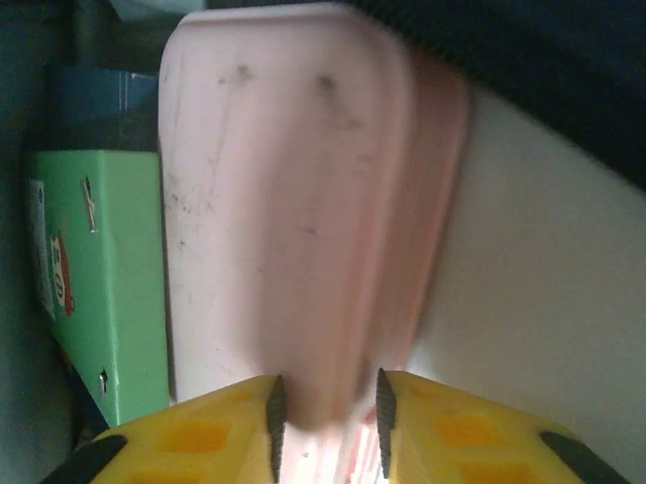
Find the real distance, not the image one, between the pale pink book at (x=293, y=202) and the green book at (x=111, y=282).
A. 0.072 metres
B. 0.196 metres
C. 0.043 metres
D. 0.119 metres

A

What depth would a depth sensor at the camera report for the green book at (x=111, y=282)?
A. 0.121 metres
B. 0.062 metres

A

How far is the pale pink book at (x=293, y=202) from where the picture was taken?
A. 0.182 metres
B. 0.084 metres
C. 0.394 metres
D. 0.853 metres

B

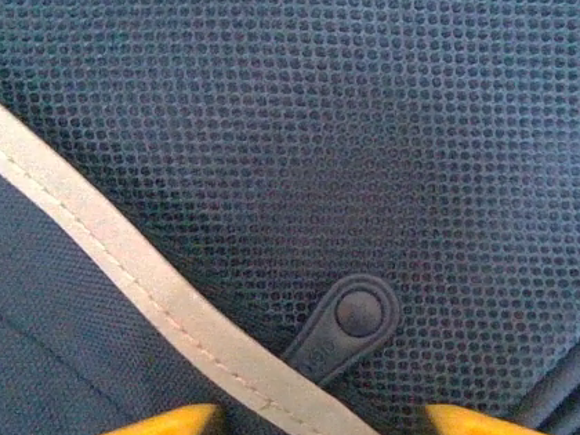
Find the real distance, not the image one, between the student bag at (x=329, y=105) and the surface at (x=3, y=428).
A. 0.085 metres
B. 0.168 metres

A

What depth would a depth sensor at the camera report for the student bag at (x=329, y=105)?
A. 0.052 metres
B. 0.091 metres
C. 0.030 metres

B

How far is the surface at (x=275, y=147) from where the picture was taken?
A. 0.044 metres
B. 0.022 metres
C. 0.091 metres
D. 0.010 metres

C

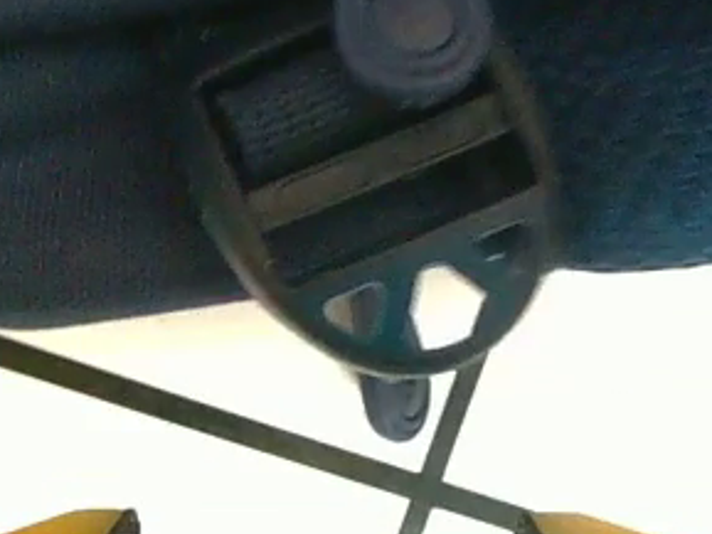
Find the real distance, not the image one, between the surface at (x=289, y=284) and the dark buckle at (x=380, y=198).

0.012 metres

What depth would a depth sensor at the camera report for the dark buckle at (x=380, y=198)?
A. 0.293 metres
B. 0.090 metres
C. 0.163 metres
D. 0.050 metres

B

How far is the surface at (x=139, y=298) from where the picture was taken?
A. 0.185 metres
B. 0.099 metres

B

